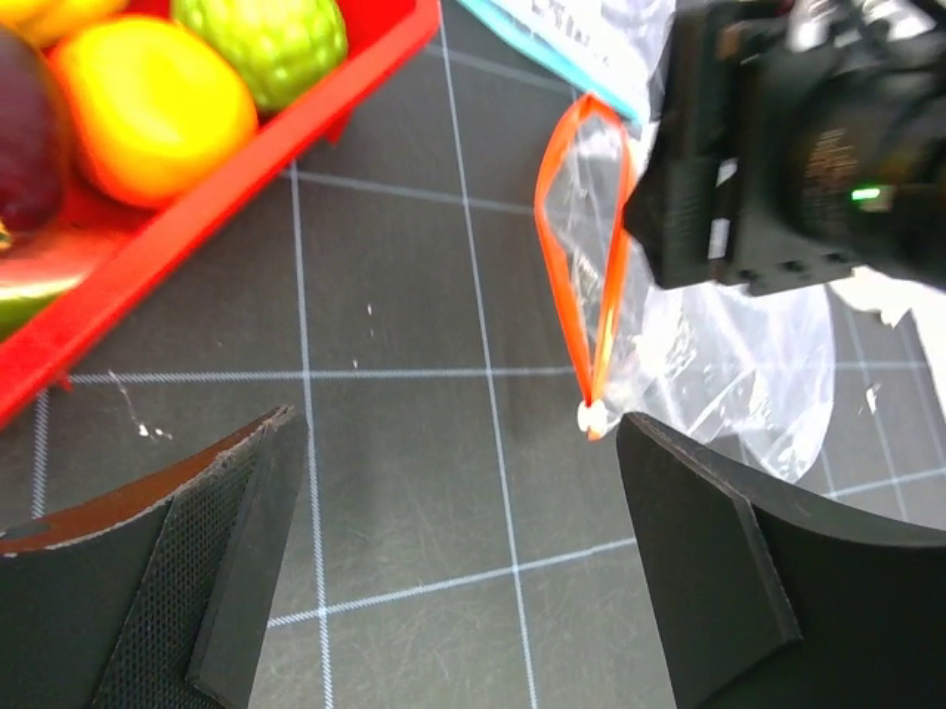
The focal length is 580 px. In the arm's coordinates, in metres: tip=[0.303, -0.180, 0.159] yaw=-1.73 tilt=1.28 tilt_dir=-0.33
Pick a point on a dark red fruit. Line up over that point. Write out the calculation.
Dark red fruit: at (34, 114)
Where the gripper would land: (311, 492)
Offset right in the image: about -0.119 m
Offset up in the image: about 0.101 m
Image right, in the arm's axes = (cos(yaw), sin(yaw)) = (cos(-1.73), sin(-1.73)) = (-0.159, -0.987)
Image up, in the arm's axes = (-sin(yaw), cos(yaw)) = (0.987, -0.159)
Move = offset right * image right + offset up * image up = -0.119 * (-0.159, -0.987) + 0.101 * (0.987, -0.159) = (0.119, 0.101) m
Target = tip + move = (0.303, -0.180) + (0.119, 0.101) = (0.422, -0.079) m
Distance to move = sqrt(0.119^2 + 0.101^2) = 0.156 m
Already lined up (within 0.02 m)? 0.156 >= 0.02, so no
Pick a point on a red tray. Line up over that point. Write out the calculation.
Red tray: at (389, 30)
Where the gripper would land: (311, 492)
Offset right in the image: about -0.002 m
Offset up in the image: about 0.210 m
Image right, in the arm's axes = (cos(yaw), sin(yaw)) = (cos(-1.73), sin(-1.73)) = (-0.159, -0.987)
Image up, in the arm's axes = (-sin(yaw), cos(yaw)) = (0.987, -0.159)
Move = offset right * image right + offset up * image up = -0.002 * (-0.159, -0.987) + 0.210 * (0.987, -0.159) = (0.208, -0.031) m
Target = tip + move = (0.303, -0.180) + (0.208, -0.031) = (0.511, -0.211) m
Distance to move = sqrt(0.208^2 + (-0.031)^2) = 0.210 m
Already lined up (within 0.02 m)? 0.210 >= 0.02, so no
